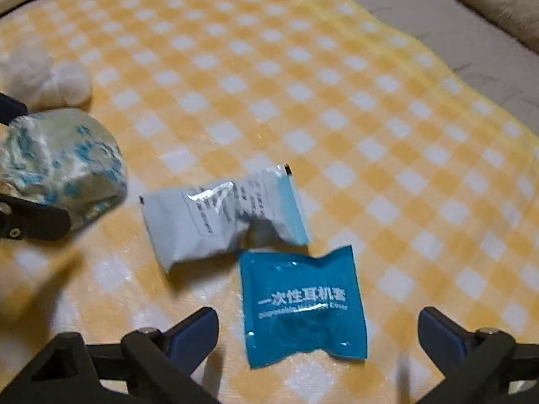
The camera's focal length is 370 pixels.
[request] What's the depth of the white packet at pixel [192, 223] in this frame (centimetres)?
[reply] 18.8
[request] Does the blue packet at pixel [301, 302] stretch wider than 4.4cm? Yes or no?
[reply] Yes.
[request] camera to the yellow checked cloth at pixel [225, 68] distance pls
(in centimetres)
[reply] 28.9
